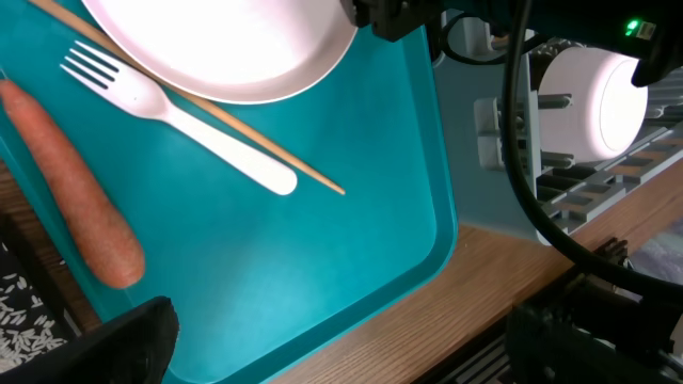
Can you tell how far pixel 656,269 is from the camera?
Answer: 87.2 centimeters
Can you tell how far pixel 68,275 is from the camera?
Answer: 22.1 centimeters
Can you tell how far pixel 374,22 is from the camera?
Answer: 17.9 centimeters
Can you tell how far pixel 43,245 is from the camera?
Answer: 21.2 centimeters
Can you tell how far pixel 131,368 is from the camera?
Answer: 7.8 centimeters
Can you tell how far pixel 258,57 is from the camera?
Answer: 24.5 centimeters
